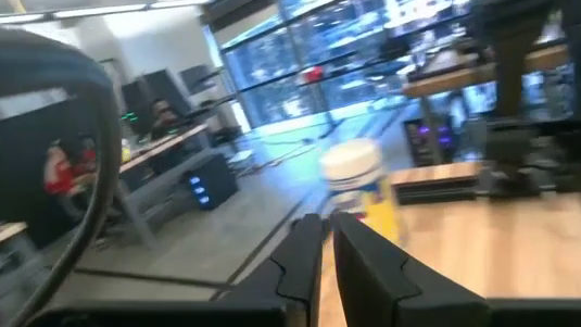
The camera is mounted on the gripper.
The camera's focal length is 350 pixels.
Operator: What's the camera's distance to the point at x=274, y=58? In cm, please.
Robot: The point at x=274, y=58 sits about 544.2 centimeters away.
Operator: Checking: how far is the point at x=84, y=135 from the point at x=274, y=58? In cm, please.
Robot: About 286.8 centimeters apart.
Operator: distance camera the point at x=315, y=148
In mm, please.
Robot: Maybe 4601 millimeters.
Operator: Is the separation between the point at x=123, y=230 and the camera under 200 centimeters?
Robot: no
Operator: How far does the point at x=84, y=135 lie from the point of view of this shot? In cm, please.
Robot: The point at x=84, y=135 sits about 391.5 centimeters away.
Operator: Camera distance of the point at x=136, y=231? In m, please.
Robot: Estimated at 3.549 meters.
